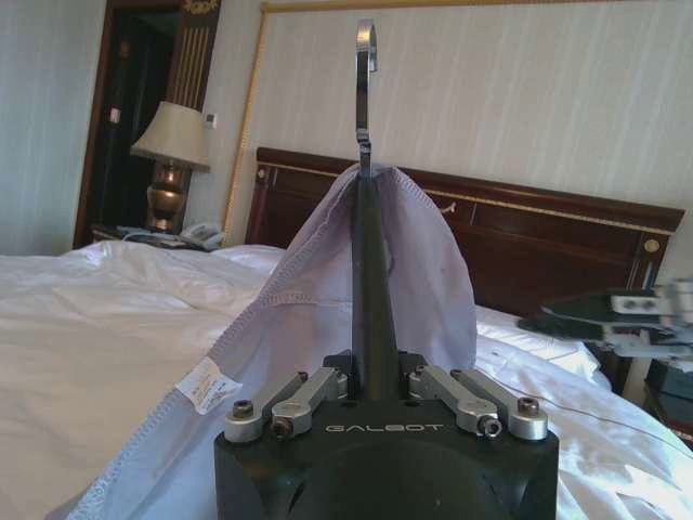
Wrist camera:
Tell me how far it is between point (509, 159) and point (437, 25). [m] -> Estimated: 0.74 m.
From this vantage point, how far off is point (658, 34)? [m] -> Close to 1.60 m.
If I'm looking through this camera, how far away is point (455, 166)? [m] -> About 1.95 m from the camera.
